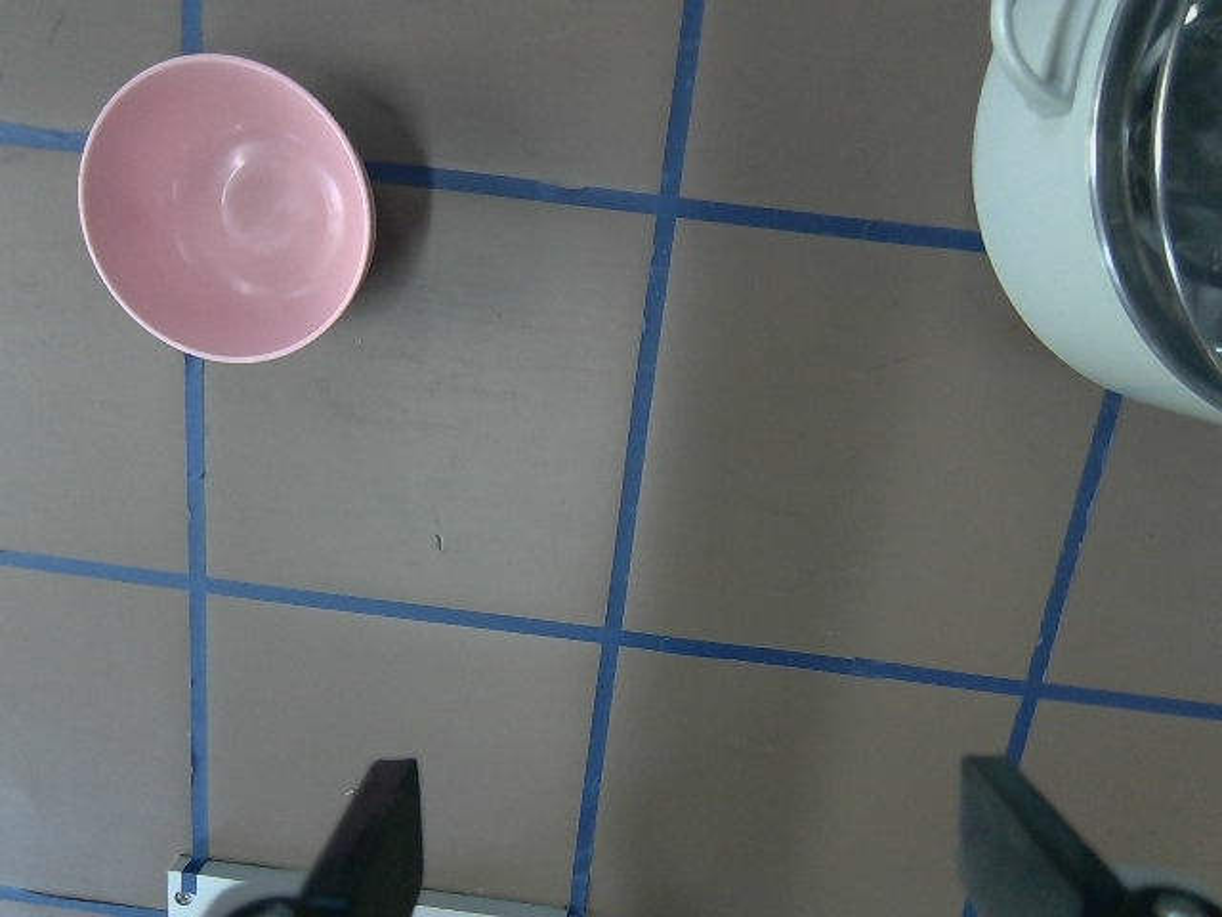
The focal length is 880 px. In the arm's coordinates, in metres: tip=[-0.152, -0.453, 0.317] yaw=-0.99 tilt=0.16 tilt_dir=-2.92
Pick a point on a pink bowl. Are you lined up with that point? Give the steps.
Pink bowl: pixel (226, 201)
Going straight down, the gripper lands at: (673, 417)
Error right in the image ≈ -0.221 m
Error up in the image ≈ 0.113 m
Image right, in the arm's axes = (cos(yaw), sin(yaw)) = (cos(-0.99), sin(-0.99)) = (0.549, -0.836)
Image up, in the arm's axes = (-sin(yaw), cos(yaw)) = (0.836, 0.549)
Move = error right · image right + error up · image up = -0.221 · (0.549, -0.836) + 0.113 · (0.836, 0.549) = (-0.027, 0.247) m
New position = tip + move = (-0.152, -0.453) + (-0.027, 0.247) = (-0.179, -0.206) m
Distance to move = √((-0.027)² + 0.247²) = 0.248 m
Lined up (within 0.02 m)? 0.248 ≥ 0.02, so no
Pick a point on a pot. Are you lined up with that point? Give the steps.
Pot: pixel (1096, 153)
Going straight down, the gripper lands at: (673, 417)
Error right in the image ≈ 0.145 m
Error up in the image ≈ 0.121 m
Image right, in the arm's axes = (cos(yaw), sin(yaw)) = (cos(-0.99), sin(-0.99)) = (0.549, -0.836)
Image up, in the arm's axes = (-sin(yaw), cos(yaw)) = (0.836, 0.549)
Move = error right · image right + error up · image up = 0.145 · (0.549, -0.836) + 0.121 · (0.836, 0.549) = (0.181, -0.055) m
New position = tip + move = (-0.152, -0.453) + (0.181, -0.055) = (0.029, -0.508) m
Distance to move = √(0.181² + (-0.055)²) = 0.189 m
Lined up (within 0.02 m)? 0.189 ≥ 0.02, so no
